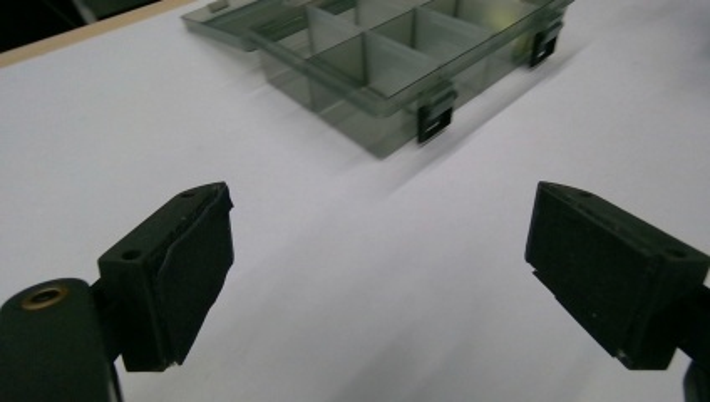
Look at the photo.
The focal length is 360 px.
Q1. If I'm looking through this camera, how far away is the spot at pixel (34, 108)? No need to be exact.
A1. Maybe 27 cm.

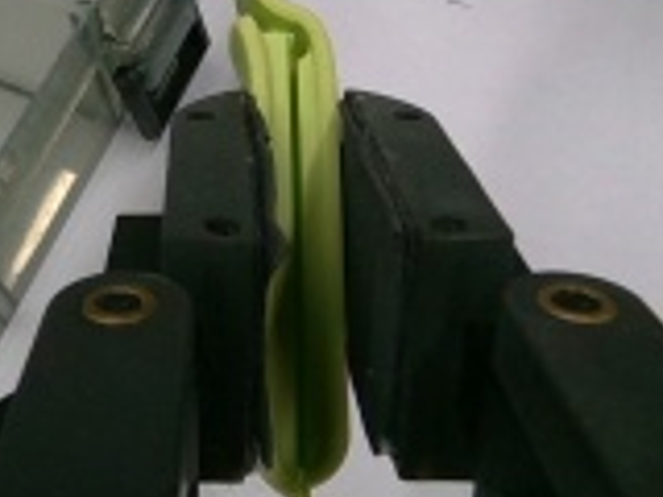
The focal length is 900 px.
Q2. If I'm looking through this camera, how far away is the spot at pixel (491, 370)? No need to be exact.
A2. Maybe 8 cm.

